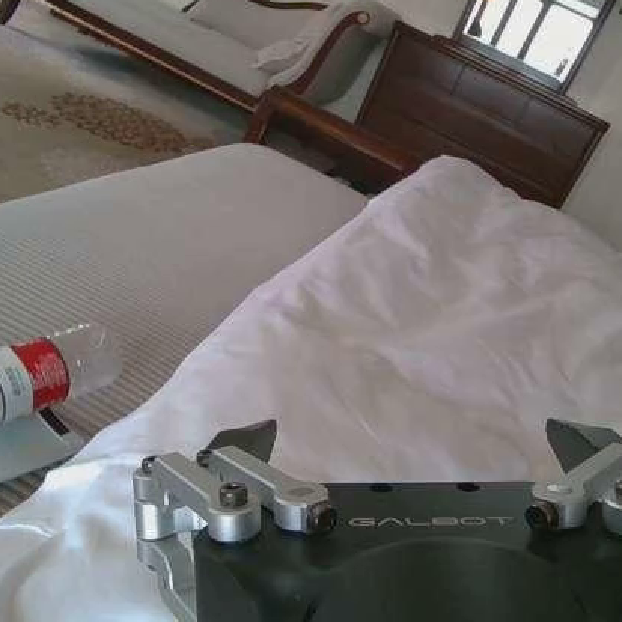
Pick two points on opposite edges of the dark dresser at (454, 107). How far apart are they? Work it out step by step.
Actual span ~ 110.2 cm
Opposite edges: (379, 70), (580, 171)
Apparent span = sqrt((580 - 379)**2 + (171 - 70)**2) = 225 px
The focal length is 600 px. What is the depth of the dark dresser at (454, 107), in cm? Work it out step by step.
Depth = focal length * actual span / apparent span = 600 * 110.2 / 225 = 293.9 cm
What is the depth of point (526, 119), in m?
2.866
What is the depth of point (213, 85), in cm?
280.7
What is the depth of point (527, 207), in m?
1.379
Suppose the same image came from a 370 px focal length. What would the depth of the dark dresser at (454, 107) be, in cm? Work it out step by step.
Depth = focal length * actual span / apparent span = 370 * 110.2 / 225 = 181.2 cm
